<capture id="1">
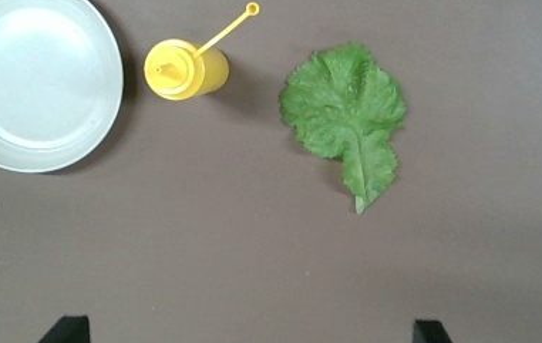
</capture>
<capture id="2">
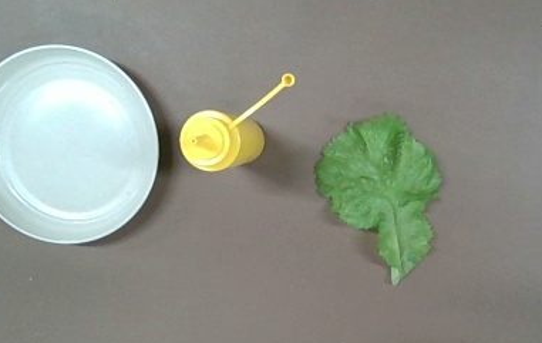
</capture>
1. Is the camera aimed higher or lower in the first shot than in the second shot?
lower
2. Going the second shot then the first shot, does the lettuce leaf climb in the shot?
yes
